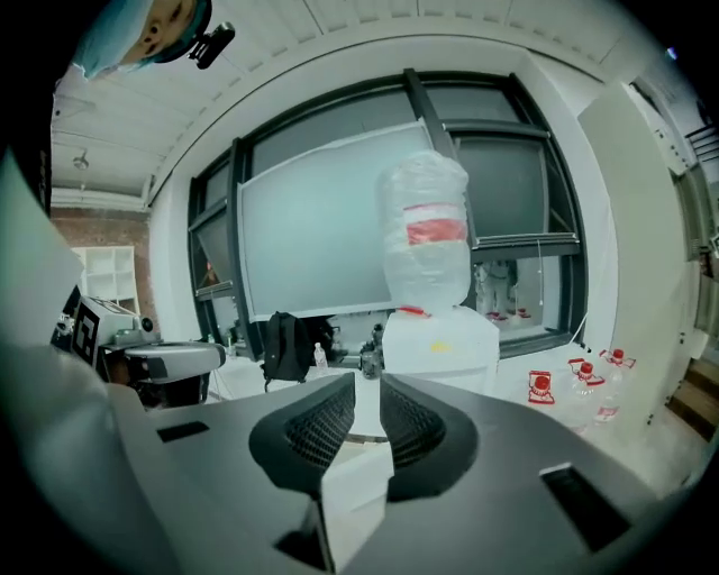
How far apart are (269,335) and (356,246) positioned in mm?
988

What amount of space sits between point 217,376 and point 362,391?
4.749 feet

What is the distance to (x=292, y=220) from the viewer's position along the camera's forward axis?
1273 mm

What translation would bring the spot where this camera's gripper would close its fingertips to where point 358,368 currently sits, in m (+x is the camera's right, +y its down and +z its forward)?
(-0.020, 0.559, 1.098)

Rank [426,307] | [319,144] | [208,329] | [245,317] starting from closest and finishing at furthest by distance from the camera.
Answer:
1. [426,307]
2. [319,144]
3. [245,317]
4. [208,329]

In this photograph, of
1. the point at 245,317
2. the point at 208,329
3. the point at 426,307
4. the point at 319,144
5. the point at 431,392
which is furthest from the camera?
the point at 208,329

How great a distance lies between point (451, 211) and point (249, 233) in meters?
1.68

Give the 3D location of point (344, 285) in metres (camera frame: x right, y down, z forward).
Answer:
(-0.133, -0.012, 1.237)

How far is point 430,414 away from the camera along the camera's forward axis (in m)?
0.07

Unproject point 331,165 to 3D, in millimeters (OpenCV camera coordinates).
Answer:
(-237, -946, 1147)

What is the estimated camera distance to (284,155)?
4.249ft

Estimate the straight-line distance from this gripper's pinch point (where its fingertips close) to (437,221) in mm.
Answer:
448

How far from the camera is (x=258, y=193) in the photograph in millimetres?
1339

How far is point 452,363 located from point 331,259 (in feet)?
3.36

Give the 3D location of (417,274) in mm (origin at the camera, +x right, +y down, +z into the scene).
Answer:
(157, -37, 473)

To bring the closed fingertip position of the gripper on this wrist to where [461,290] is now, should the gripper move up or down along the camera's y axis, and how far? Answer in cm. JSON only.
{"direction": "up", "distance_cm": 4.4}

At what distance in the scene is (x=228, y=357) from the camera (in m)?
1.56

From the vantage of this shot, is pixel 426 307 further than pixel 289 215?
No

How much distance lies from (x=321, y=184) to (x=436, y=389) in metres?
1.43

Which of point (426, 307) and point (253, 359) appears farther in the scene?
point (253, 359)

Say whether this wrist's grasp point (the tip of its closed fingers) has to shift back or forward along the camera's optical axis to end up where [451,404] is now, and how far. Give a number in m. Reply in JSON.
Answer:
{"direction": "back", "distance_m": 0.037}

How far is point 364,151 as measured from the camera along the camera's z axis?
42.50 inches

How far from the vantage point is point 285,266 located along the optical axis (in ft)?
4.40

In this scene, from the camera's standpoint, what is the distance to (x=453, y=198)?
1.356 ft

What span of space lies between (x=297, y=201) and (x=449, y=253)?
1267mm

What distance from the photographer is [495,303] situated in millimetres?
1062

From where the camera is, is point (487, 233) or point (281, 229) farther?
point (281, 229)
